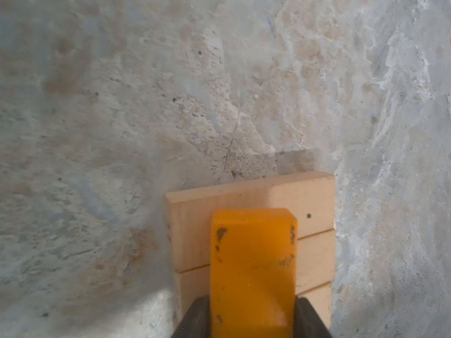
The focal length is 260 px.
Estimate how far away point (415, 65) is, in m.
0.164
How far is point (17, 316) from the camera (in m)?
0.086
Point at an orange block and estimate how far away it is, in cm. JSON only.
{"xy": [254, 236], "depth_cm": 8.6}
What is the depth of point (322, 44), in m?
0.129
